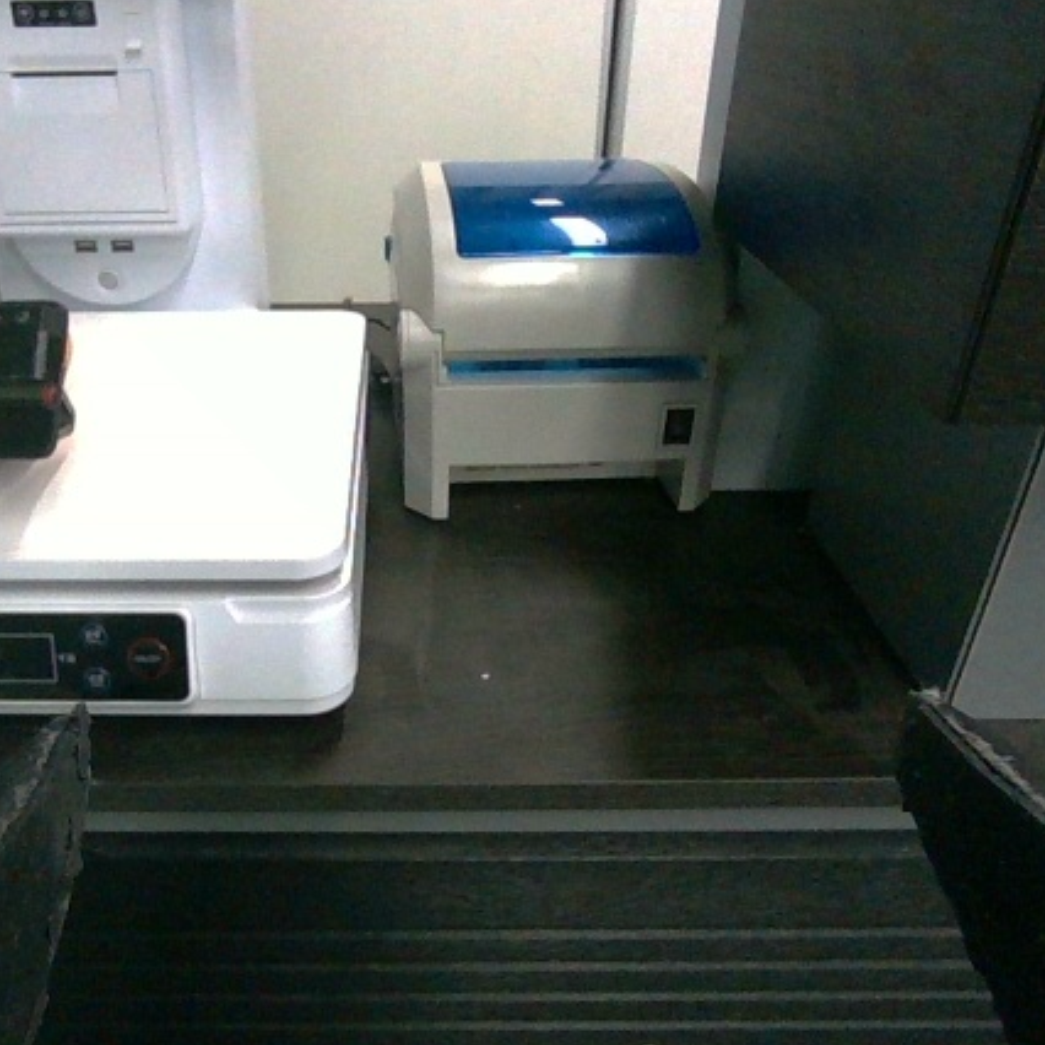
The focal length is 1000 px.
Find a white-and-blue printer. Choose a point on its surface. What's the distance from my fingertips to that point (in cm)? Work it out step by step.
Where the fingertips would meet: at (477, 746), depth: about 10.1 cm
White-and-blue printer: at (560, 288), depth: about 49.5 cm
Forward = object depth - fingertip depth = 49.5 - 10.1 = 39.4 cm
Right of the fingertips: about 7.6 cm
Down from the fingertips: about -14.0 cm
Total distance = sqrt(forward^2 + right^2 + down^2) = sqrt(39.4^2 + 7.6^2 + (-14.0)^2) = 42.5 cm
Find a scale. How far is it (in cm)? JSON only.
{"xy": [158, 570], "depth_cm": 36.6}
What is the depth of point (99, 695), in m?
0.381
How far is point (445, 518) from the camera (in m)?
0.567
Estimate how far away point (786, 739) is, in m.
0.406
